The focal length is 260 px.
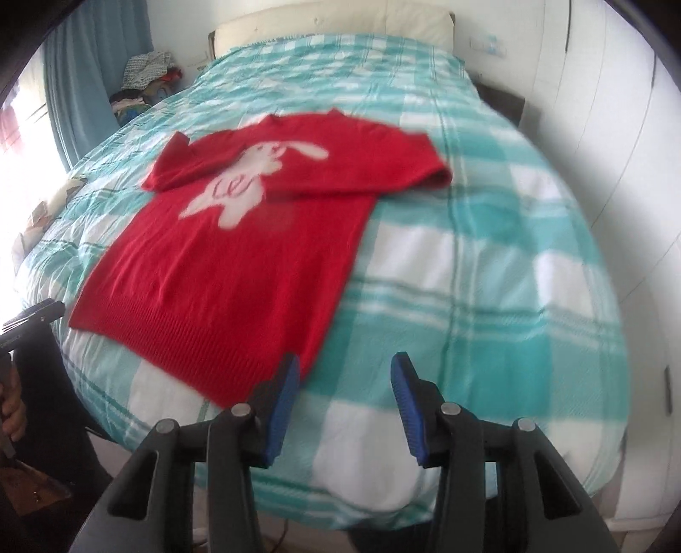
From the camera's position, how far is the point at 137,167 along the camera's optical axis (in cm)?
41.6

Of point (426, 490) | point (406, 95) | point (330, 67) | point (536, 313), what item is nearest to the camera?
point (426, 490)

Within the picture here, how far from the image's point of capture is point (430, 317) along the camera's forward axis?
196 millimetres

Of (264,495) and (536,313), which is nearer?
(264,495)

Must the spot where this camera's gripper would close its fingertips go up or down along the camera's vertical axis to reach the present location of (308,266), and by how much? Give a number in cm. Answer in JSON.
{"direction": "up", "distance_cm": 5.8}

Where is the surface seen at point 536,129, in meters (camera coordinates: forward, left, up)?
(1.126, -1.290, 1.087)

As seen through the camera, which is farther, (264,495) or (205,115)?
(205,115)

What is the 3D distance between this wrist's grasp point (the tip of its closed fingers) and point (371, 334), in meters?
0.063

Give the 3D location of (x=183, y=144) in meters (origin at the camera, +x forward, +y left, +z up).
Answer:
(0.364, 0.298, 0.277)

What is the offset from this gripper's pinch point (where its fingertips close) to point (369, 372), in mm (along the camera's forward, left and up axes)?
(46, -17, -19)

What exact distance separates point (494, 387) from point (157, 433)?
202 mm

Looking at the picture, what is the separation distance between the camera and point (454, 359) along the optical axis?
0.606 ft

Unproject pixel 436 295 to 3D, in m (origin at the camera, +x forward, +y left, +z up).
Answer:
(0.206, -0.077, -0.002)

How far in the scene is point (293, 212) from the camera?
263mm

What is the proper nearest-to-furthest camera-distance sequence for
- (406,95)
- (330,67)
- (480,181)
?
(480,181)
(406,95)
(330,67)

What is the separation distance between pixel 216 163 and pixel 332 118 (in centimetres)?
21.9

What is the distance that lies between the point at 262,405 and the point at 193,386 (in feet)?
0.438

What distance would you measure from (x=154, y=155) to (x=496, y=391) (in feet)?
2.365

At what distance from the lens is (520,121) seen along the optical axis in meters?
1.067

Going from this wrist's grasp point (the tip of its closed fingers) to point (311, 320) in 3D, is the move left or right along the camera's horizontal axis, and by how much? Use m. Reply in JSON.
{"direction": "left", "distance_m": 0.024}

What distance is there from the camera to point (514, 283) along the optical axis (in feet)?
0.684

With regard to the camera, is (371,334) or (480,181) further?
(480,181)

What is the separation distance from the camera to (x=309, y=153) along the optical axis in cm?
34.3

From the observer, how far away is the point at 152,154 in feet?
1.473

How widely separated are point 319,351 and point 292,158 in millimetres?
288

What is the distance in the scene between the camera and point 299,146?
0.357 metres

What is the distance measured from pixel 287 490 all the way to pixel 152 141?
860 mm
